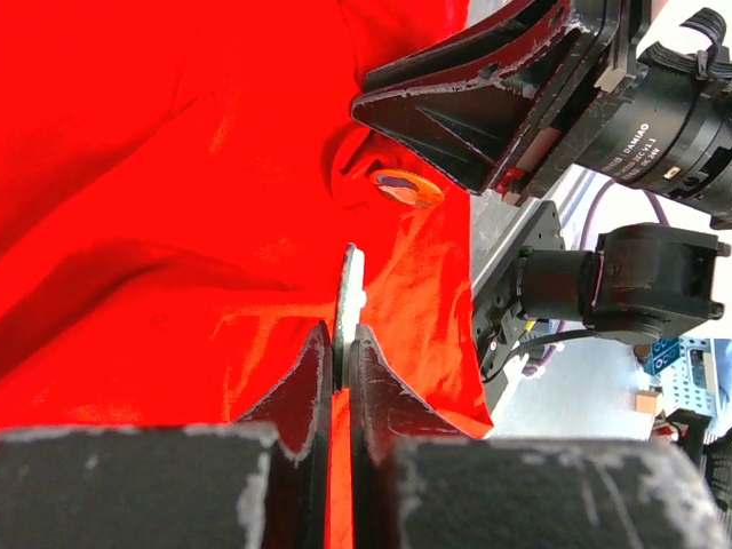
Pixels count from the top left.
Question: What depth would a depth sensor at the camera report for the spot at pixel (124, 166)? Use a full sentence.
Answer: The picture puts the spot at pixel (124, 166) at a depth of 19.5 cm.

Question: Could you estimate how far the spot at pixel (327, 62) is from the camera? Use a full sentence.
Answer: The spot at pixel (327, 62) lies at roughly 27.0 cm from the camera.

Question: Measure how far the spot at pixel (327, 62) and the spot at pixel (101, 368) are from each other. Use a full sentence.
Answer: From the spot at pixel (327, 62) to the spot at pixel (101, 368) it is 19.2 cm.

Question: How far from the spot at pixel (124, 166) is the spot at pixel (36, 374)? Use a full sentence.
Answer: The spot at pixel (36, 374) and the spot at pixel (124, 166) are 8.5 cm apart.

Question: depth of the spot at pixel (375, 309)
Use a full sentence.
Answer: Seen from the camera, the spot at pixel (375, 309) lies at a depth of 31.8 cm.

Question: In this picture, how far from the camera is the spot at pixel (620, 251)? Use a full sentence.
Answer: Looking through the camera, the spot at pixel (620, 251) is about 38.0 cm away.

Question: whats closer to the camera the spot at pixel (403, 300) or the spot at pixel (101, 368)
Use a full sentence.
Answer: Looking at the spot at pixel (403, 300) and the spot at pixel (101, 368), the camera sits closer to the spot at pixel (101, 368).

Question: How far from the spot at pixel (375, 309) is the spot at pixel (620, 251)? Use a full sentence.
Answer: The segment joining the spot at pixel (620, 251) and the spot at pixel (375, 309) has a length of 20.1 cm.

